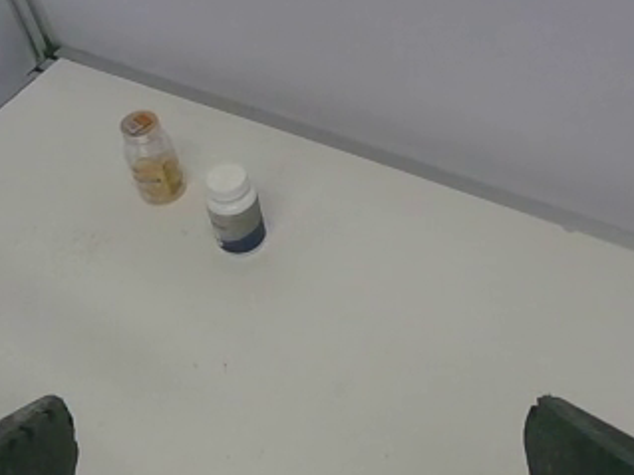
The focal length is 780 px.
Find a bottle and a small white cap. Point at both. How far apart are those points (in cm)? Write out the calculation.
Bottle: at (150, 148), depth: about 78.2 cm
Small white cap: at (229, 183), depth: about 72.5 cm
Offset across the image: about 9.8 cm
Depth offset = 78.2 - 72.5 = 5.7 cm
Total distance = sqrt(offset across the image^2 + depth offset^2) = sqrt(9.8^2 + 5.7^2) = 11.3 cm
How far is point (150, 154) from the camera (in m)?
0.79
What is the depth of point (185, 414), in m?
0.68
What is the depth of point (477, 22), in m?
0.67
